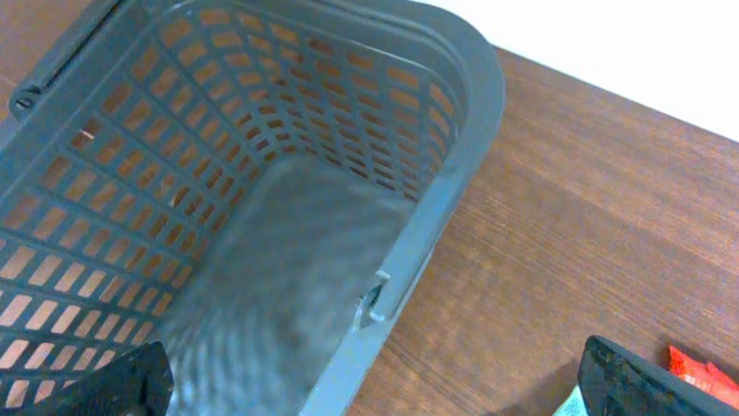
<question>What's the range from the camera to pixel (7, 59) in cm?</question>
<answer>36.8 centimetres</answer>
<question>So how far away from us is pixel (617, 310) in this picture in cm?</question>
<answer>42.4 centimetres</answer>
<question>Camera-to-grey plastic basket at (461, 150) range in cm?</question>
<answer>21.2 centimetres</answer>
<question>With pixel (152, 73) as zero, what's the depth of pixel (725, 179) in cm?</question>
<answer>9.4 centimetres</answer>
